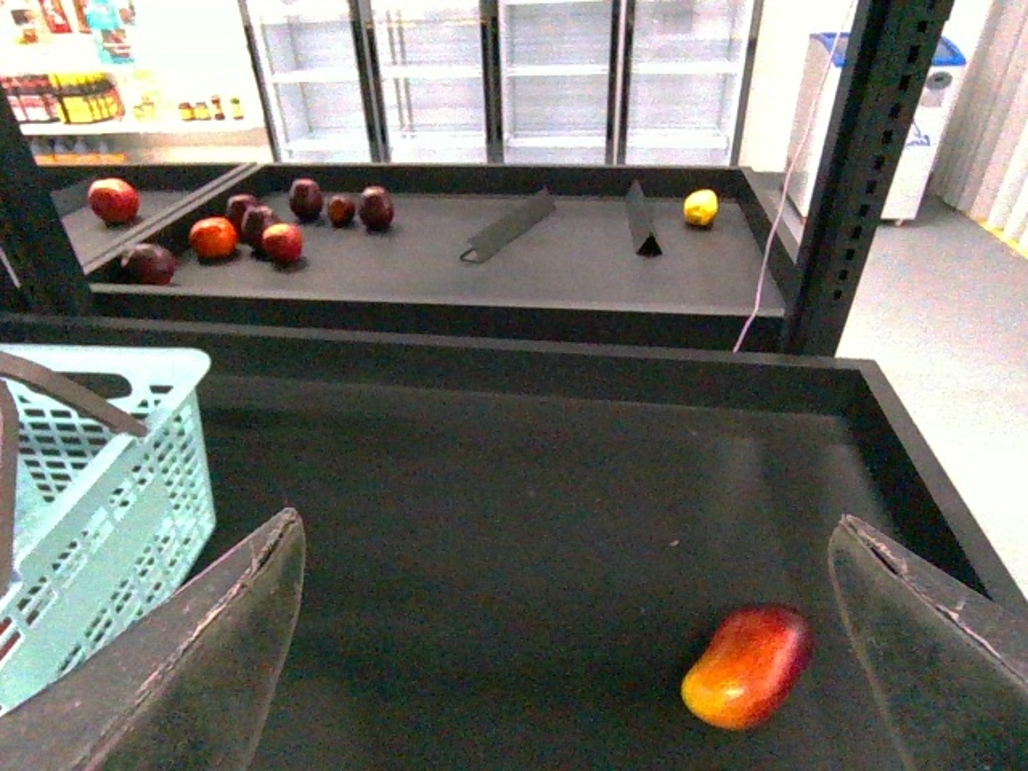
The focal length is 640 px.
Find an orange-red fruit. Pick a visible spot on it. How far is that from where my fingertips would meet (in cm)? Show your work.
Where the fingertips would meet: pixel (564, 537), depth ≈ 10.0 cm
Orange-red fruit: pixel (744, 675), depth ≈ 44.5 cm
Ahead = object depth - fingertip depth = 44.5 - 10.0 = 34.5 cm
Right of the fingertips ≈ 15.3 cm
Down from the fingertips ≈ 17.5 cm
Straight-line distance = sqrt(ahead^2 + right^2 + down^2) = sqrt(34.5^2 + 15.3^2 + 17.5^2) = 41.6 cm
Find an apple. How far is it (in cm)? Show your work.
Location: (113, 196)
Edges: (113, 179), (113, 224)
Size in pixels = 224 - 179 = 45 px
Real size ≈ 10.1 cm
Distance = focal length * real size / size in pixels = 640 * 10.1 / 45 = 143.6 cm
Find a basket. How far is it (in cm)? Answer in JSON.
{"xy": [116, 506], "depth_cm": 46.1}
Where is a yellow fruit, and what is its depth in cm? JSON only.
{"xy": [701, 204], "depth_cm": 130.3}
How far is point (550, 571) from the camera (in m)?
0.594
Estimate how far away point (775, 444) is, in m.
0.742
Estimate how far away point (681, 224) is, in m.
1.334
